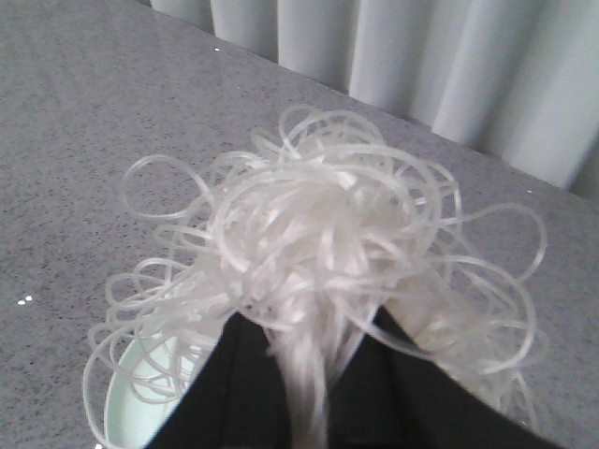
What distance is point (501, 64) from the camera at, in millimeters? About 524 millimeters from the camera.
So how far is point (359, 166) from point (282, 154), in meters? Around 0.030 meters, point to point.
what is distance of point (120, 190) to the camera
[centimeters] About 52.8 centimeters.
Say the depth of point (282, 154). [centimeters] It's about 14.4 centimeters away.
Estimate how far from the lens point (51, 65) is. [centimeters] Point (51, 65) sits about 68.8 centimeters away.
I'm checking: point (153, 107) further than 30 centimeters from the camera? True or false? True.
